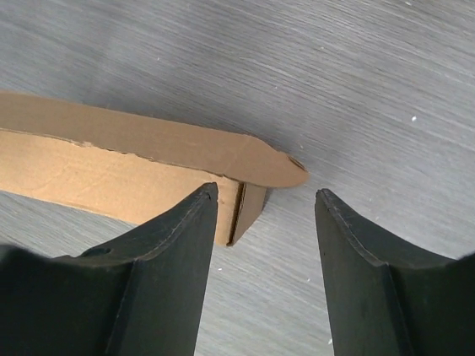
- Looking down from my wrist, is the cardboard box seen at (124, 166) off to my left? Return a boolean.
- true
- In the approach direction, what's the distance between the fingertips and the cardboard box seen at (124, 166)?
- 30 millimeters
